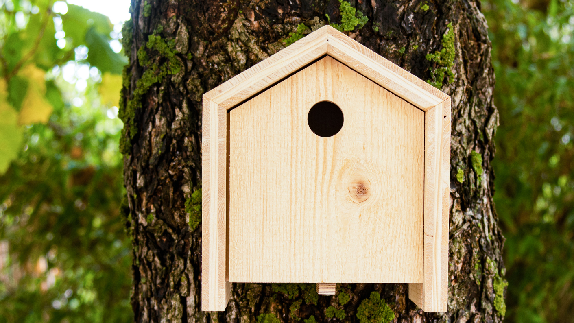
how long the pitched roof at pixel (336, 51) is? It's 7.8 inches long.
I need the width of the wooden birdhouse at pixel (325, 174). 8.3 inches, roughly.
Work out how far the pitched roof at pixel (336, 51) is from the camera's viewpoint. Estimated at 23.2 inches.
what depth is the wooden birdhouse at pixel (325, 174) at The camera is 24.0 inches from the wooden birdhouse at pixel (325, 174).
